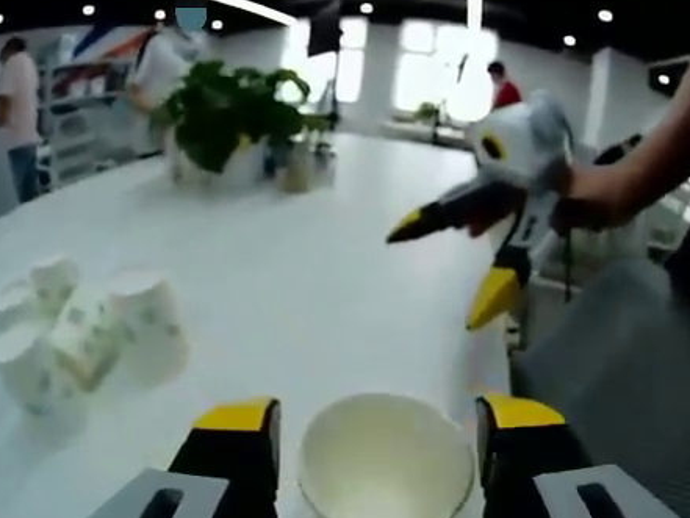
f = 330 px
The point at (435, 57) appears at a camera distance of 419.1 centimetres.
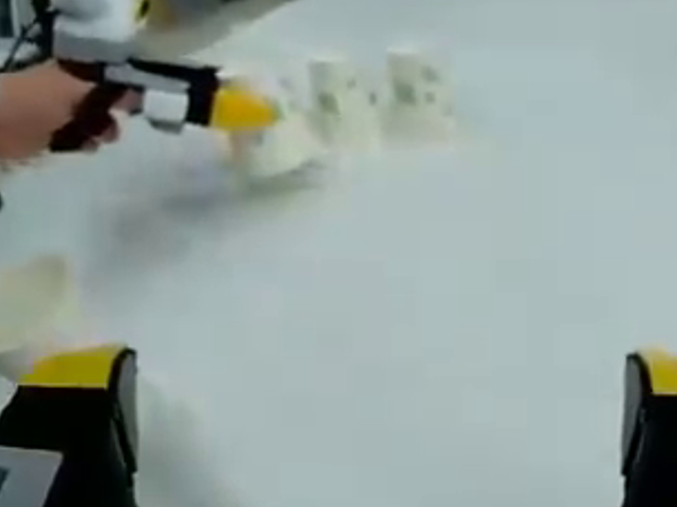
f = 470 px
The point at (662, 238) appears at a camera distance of 26.2 centimetres.
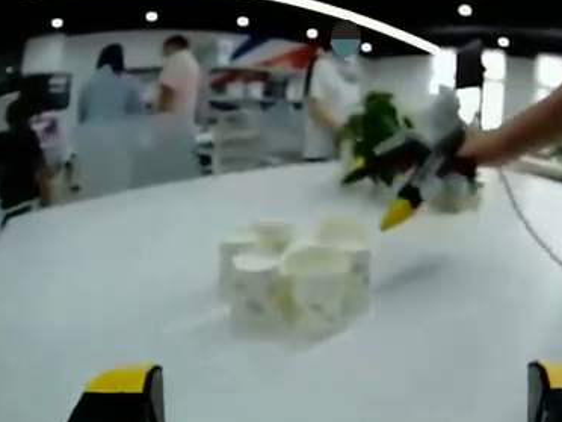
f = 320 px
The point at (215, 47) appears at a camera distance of 479.1 centimetres.
